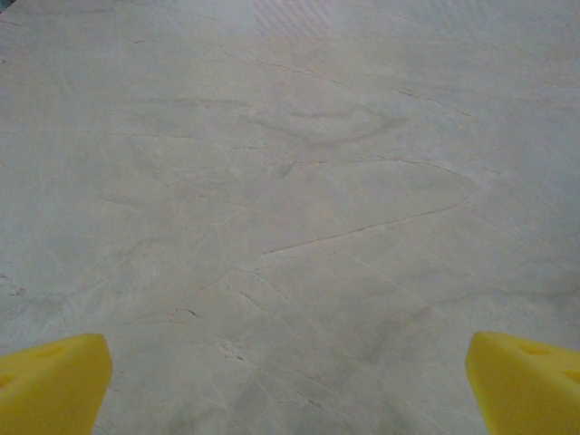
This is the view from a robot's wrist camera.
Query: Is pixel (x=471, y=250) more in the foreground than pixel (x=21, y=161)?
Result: yes
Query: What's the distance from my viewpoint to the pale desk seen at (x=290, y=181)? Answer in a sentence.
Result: From where the picture was taken, the pale desk seen at (x=290, y=181) is about 18.9 cm away.
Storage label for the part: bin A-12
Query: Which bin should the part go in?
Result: The part should go in bin A-12.
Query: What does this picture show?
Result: It shows a bare, pale grey veined surface with a yellow gripper finger at each lower corner.
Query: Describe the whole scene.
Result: A pale grey, marble-like surface with thin dark lines and soft grey veins fills almost the whole view. Two yellow gripper fingers reach in from the lower left and lower right corners. Nothing is held between them, and no separate objects are resting on the surface.
